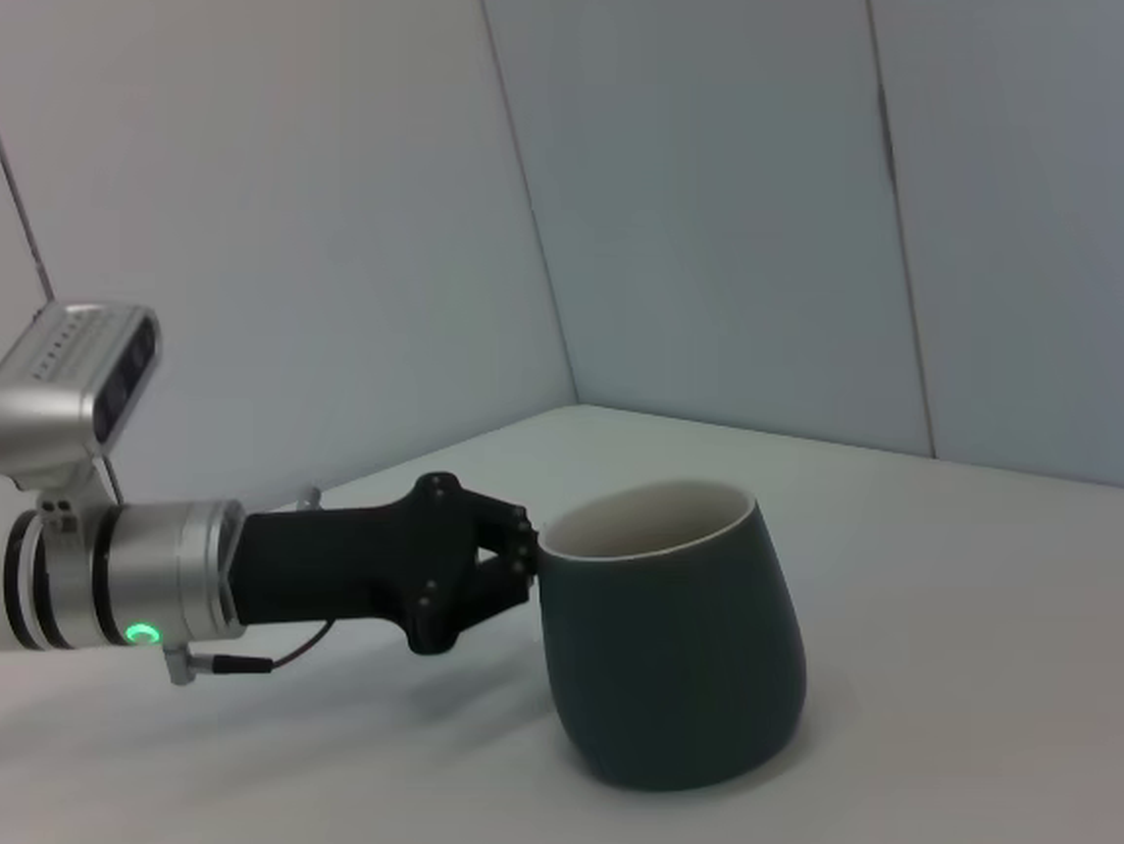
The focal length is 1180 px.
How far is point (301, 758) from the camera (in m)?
0.501
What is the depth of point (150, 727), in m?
0.567
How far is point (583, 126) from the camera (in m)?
0.886
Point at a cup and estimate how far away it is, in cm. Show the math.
Pixel: (673, 640)
Edges: (548, 668), (791, 607)
Size in the image = √((791 - 548)² + (668 - 607)²) = 251 px
Real size ≈ 9.3 cm
Distance from the camera = focal length × real size / size in the image = 1180 × 9.3 / 251 = 43.7 cm
